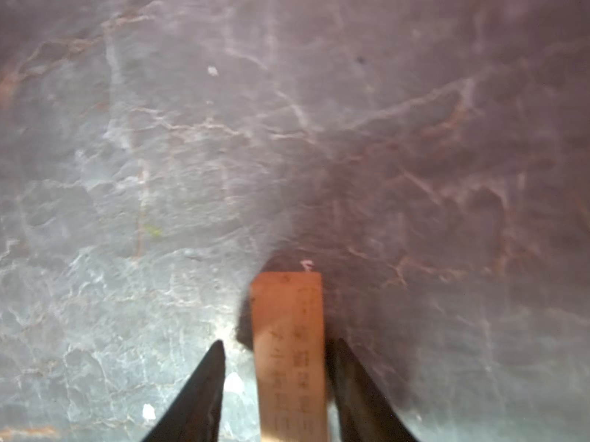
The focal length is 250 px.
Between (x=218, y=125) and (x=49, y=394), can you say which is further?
(x=49, y=394)

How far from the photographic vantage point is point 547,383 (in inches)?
3.59

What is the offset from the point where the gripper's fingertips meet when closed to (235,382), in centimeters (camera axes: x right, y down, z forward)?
(-2.0, 1.7, 1.2)

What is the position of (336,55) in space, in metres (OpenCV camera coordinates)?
(0.014, -0.055, 0.088)

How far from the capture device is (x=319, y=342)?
0.09 meters

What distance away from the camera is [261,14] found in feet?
0.29

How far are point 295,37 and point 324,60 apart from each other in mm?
13

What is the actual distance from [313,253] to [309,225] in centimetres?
1.0

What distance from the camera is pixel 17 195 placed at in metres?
0.11

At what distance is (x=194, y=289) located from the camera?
0.346 ft

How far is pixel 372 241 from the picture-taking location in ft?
0.31

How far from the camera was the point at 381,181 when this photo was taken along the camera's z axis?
0.298 feet

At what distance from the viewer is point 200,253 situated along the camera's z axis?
10.3 centimetres

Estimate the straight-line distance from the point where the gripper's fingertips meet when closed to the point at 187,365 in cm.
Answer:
4.6

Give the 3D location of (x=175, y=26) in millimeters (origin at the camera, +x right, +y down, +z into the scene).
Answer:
(-48, -73, 95)

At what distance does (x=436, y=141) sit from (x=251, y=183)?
0.07m

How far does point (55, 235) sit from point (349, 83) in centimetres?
14.7

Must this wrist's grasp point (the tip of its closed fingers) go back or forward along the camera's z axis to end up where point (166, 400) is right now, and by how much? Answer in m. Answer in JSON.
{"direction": "forward", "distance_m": 0.018}

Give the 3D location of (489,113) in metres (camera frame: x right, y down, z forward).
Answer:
(0.062, -0.032, 0.085)

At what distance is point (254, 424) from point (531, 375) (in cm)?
10.4

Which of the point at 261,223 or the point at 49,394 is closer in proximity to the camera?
the point at 261,223

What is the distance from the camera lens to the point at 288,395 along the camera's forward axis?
87 mm

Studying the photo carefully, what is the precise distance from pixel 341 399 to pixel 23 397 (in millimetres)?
173

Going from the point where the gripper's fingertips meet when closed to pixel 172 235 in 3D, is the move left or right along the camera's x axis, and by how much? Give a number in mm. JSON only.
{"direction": "left", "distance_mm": 47}

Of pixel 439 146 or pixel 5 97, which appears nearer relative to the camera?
pixel 439 146
